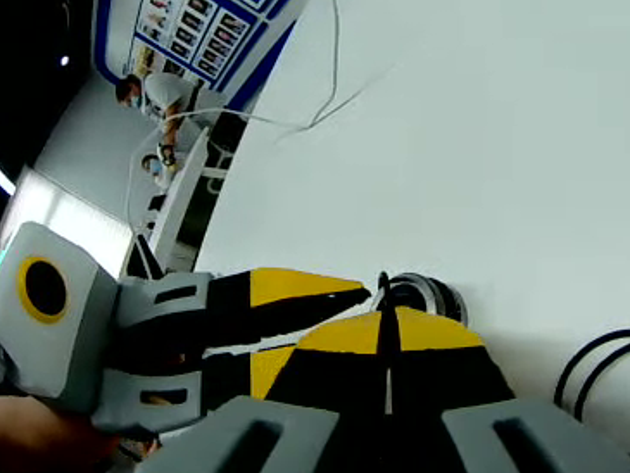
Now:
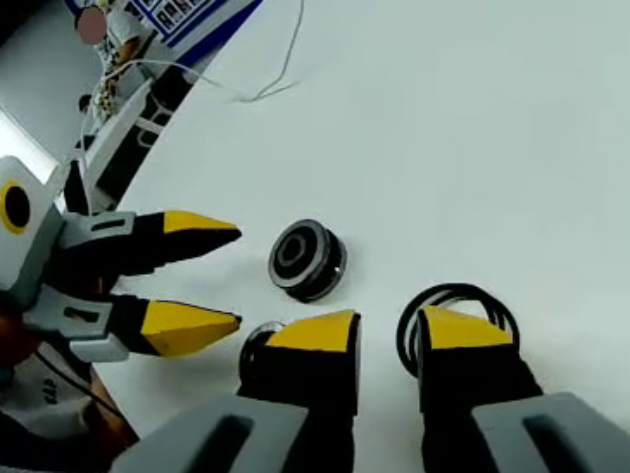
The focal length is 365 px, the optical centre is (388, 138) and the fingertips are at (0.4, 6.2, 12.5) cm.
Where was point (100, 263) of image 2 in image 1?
[175, 340]
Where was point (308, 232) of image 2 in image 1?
[410, 290]
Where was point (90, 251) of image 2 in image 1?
[158, 328]
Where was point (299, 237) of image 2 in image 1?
[405, 295]
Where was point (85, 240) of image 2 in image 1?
[149, 317]
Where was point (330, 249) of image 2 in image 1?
[445, 310]
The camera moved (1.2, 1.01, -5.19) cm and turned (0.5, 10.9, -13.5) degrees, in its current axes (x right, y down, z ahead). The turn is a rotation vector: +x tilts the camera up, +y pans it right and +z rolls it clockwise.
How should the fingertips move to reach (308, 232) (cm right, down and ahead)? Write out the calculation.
In image 1: (410, 290)
Lens distortion: too large to triangulate
Depth by eye ~ 18.5 cm
Right of the camera ~ -4.2 cm
Down from the camera ~ 4.9 cm
Offset = (right, down, depth) - fingertips = (-4.2, 4.9, 18.5) - (0.4, 6.2, 12.5) = (-4.6, -1.3, 6.0) cm
Between the fingers? no
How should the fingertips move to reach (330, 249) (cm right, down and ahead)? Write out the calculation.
In image 1: (445, 310)
Lens distortion: too large to triangulate
Depth by eye ~ 17.5 cm
Right of the camera ~ -2.9 cm
Down from the camera ~ 5.6 cm
Offset = (right, down, depth) - fingertips = (-2.9, 5.6, 17.5) - (0.4, 6.2, 12.5) = (-3.3, -0.6, 5.0) cm
Between the fingers? no
